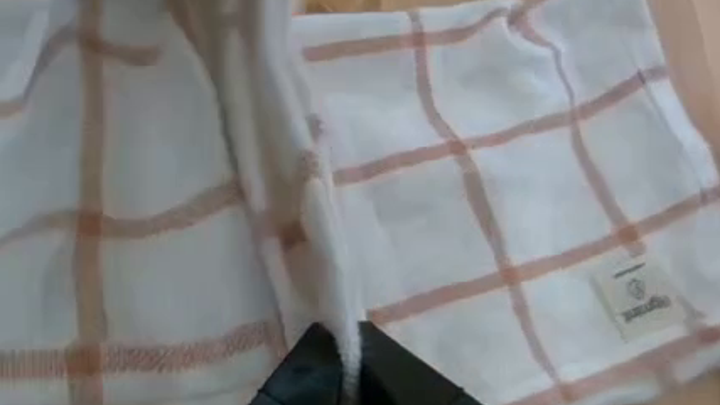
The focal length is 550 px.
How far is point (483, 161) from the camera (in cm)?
22.3
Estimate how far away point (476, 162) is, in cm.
22.2
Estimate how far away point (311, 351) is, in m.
0.09
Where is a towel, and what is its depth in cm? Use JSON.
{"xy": [174, 171], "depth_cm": 18.9}
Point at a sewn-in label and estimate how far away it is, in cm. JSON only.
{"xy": [634, 287], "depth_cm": 22.0}
